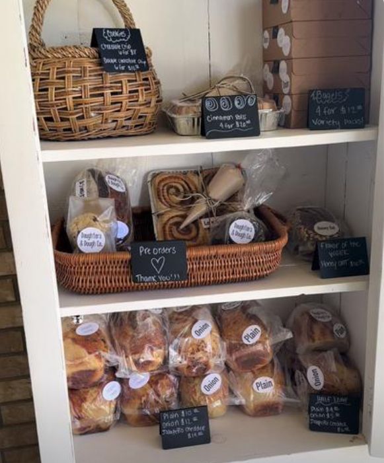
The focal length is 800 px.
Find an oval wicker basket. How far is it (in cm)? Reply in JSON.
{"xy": [197, 257], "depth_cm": 152.6}
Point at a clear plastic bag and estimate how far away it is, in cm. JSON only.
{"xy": [250, 334], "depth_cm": 169.6}
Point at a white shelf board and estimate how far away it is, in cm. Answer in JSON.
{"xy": [194, 144], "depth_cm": 144.4}
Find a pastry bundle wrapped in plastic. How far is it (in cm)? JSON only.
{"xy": [112, 191], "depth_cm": 161.2}
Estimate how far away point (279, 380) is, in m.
1.73
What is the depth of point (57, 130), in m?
1.48
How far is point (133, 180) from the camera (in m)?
1.74
